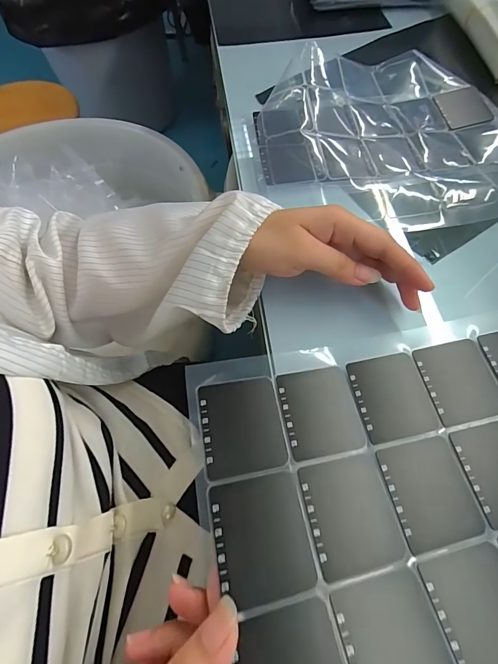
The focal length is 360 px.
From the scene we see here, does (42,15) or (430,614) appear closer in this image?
(430,614)

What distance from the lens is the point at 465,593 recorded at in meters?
0.204

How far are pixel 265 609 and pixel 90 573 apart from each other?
0.404 feet

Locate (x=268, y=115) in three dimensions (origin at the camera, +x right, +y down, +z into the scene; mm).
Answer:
(23, -247, 381)

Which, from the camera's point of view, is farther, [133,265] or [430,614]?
[133,265]

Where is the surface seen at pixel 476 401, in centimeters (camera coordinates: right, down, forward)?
(16.0, 4.7, 25.1)

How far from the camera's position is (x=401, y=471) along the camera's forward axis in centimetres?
23.3

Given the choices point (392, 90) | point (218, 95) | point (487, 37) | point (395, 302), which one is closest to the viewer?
point (395, 302)

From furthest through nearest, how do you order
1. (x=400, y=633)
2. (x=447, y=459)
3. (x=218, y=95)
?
(x=218, y=95)
(x=447, y=459)
(x=400, y=633)

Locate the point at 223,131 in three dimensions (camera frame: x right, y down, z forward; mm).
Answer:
(-95, -776, 1304)

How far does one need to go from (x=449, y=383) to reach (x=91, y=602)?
0.886 ft

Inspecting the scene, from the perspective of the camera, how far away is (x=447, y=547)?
216 mm

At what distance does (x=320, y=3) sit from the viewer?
456mm

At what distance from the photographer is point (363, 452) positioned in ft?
0.779

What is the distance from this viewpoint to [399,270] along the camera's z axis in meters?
0.249

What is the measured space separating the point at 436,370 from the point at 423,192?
0.167 m

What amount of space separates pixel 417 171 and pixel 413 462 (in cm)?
26.0

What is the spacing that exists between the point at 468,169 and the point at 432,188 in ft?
0.174

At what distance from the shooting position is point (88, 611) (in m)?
0.246

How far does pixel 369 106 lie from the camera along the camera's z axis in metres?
0.368

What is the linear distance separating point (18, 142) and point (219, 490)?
2.579 feet

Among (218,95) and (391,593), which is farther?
(218,95)

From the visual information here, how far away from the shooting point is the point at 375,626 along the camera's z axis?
0.193 m
